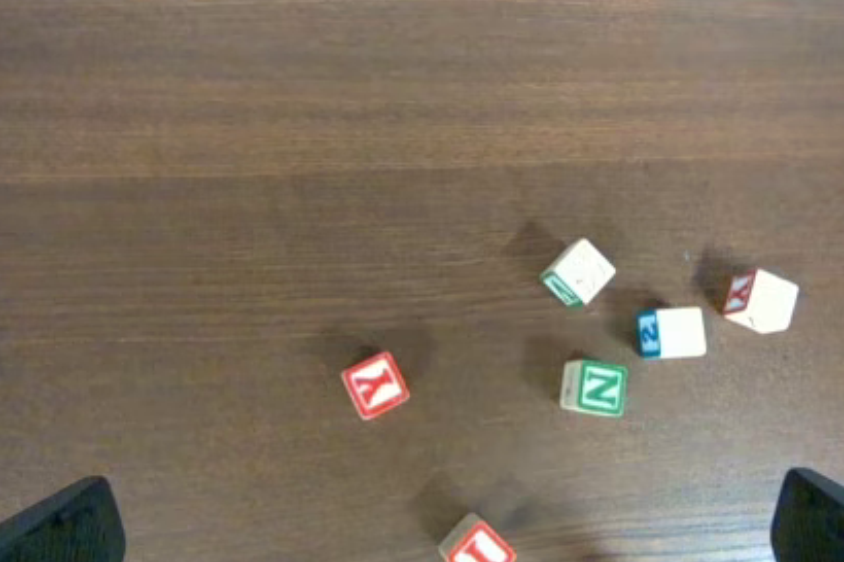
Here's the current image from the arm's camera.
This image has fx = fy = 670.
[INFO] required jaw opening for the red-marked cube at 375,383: 0.031 metres.
